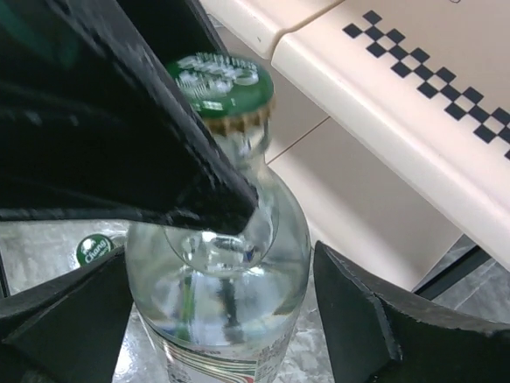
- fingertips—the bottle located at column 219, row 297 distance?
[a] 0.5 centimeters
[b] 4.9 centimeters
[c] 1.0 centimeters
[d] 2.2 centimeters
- [b] 4.9 centimeters
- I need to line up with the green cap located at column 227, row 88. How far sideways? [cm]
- right 0.4 centimeters
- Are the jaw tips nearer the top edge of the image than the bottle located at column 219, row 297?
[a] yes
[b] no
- [a] yes
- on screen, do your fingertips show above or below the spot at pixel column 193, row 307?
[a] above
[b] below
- [a] above
